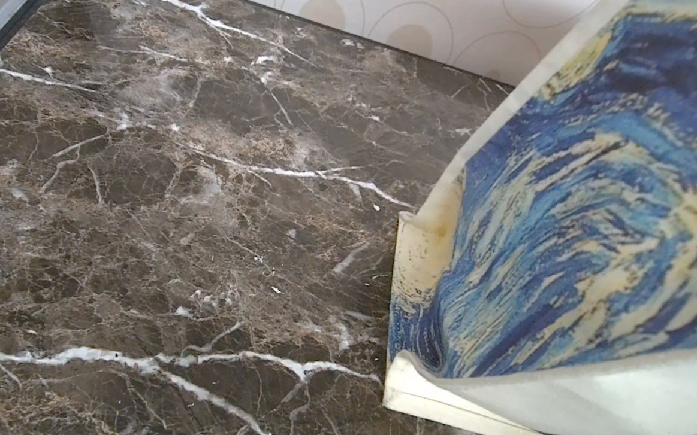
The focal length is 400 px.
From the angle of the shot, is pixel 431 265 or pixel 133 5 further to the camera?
pixel 133 5

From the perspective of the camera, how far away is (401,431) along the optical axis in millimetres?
267

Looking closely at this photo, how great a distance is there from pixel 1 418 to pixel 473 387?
10.05 inches

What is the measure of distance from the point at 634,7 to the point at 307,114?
0.844ft

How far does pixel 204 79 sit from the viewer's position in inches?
15.01

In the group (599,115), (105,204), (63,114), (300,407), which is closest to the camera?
(599,115)

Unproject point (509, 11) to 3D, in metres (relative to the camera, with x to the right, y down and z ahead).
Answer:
(0.172, -0.212, 0.516)

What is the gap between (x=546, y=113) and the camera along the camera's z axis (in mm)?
225

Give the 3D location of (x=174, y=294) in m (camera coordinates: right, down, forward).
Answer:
(-0.122, 0.050, 0.261)

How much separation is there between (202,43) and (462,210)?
0.305 metres

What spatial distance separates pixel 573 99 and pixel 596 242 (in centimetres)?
6.8

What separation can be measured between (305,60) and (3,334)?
0.362m

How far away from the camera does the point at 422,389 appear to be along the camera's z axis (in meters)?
0.267

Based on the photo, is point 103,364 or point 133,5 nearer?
point 103,364

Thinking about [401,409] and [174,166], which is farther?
[174,166]

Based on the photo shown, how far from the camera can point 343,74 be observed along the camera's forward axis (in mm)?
450

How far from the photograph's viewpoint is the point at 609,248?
167 millimetres

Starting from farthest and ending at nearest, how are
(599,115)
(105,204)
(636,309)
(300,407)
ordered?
1. (105,204)
2. (300,407)
3. (599,115)
4. (636,309)

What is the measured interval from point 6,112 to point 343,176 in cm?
28.7

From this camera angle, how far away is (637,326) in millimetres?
149

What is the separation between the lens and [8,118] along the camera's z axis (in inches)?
11.37

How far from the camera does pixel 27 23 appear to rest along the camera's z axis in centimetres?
34.7

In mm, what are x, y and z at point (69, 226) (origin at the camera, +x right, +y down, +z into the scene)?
(-202, 5, 260)
